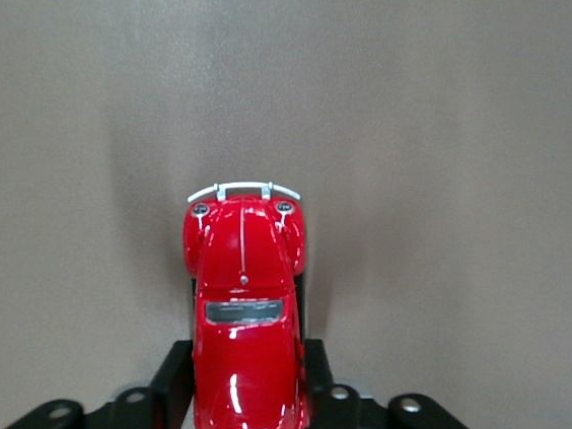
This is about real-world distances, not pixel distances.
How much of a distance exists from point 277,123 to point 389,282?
7.9 cm

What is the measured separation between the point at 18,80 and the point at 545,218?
214mm

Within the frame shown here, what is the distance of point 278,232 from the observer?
0.448ft

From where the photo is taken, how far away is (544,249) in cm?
16.4

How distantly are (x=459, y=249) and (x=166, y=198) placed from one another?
12.0 cm

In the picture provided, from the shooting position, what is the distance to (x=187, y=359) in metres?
0.149

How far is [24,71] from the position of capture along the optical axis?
14.3 centimetres

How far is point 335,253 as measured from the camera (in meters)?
0.160

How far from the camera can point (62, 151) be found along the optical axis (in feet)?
0.484

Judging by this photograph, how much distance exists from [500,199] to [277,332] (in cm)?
10.5

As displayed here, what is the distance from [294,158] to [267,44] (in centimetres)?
4.4

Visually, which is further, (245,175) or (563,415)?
(563,415)

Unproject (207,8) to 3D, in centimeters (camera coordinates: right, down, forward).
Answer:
(-2.9, -7.7, 14.5)

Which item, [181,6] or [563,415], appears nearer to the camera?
[181,6]

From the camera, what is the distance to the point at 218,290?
131 mm

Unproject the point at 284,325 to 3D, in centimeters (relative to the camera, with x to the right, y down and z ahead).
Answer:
(-0.1, 3.7, 13.1)

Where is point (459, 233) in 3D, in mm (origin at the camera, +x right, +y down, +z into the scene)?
(71, 8, 162)

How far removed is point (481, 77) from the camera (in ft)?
0.506

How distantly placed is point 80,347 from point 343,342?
10.8 cm

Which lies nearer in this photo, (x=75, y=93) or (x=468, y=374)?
(x=75, y=93)

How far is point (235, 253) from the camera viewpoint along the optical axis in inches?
5.21
